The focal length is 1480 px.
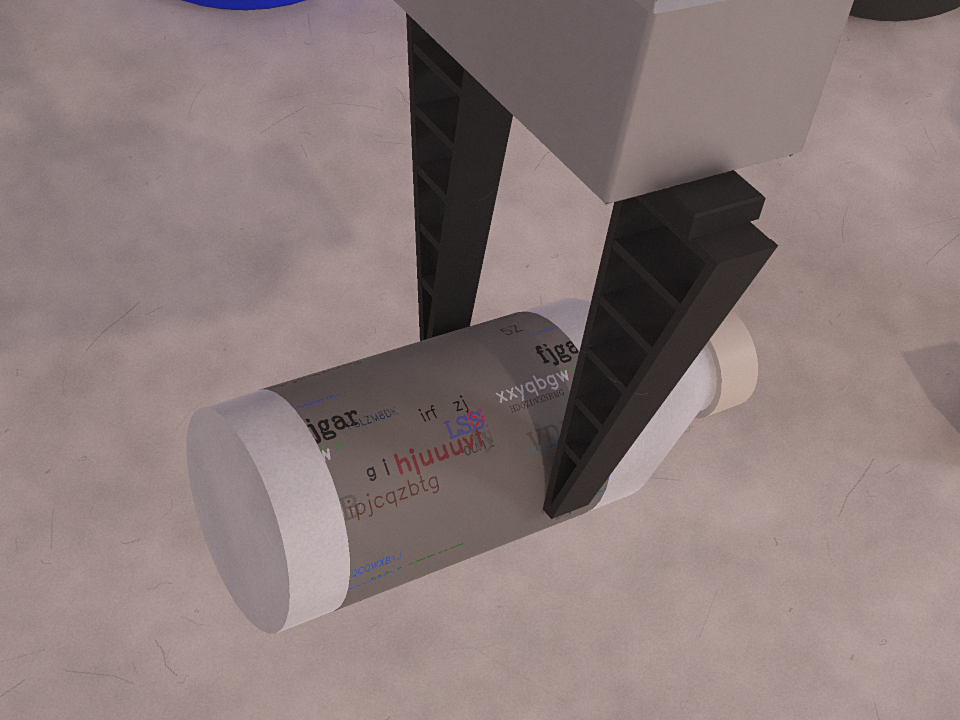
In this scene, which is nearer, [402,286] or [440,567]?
[440,567]

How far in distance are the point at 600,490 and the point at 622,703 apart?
5.64 inches

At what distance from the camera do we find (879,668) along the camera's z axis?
498mm

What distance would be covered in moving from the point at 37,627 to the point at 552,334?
0.763ft

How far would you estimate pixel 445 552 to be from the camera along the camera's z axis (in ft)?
1.143

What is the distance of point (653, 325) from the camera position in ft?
1.008

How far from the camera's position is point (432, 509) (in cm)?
33.8

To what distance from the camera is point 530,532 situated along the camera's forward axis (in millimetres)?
368

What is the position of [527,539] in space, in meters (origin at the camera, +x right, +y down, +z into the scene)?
(0.017, 0.064, 0.525)

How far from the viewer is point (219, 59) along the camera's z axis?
683mm

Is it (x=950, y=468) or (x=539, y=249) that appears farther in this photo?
(x=539, y=249)

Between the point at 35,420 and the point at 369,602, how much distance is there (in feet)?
0.485

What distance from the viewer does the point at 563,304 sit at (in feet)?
1.252

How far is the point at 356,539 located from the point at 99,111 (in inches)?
15.31

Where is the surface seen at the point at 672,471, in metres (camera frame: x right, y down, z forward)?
(0.071, 0.041, 0.546)

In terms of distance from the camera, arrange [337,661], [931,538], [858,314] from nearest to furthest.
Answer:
1. [337,661]
2. [931,538]
3. [858,314]

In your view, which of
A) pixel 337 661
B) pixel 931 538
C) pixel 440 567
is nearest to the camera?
pixel 440 567

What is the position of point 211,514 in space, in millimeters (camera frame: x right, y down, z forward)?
(-65, 37, 357)

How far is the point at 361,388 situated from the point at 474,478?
0.110 ft

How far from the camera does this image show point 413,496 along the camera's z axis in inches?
13.19

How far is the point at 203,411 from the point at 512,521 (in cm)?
7.8

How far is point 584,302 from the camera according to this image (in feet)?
1.251

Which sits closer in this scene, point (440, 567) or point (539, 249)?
point (440, 567)
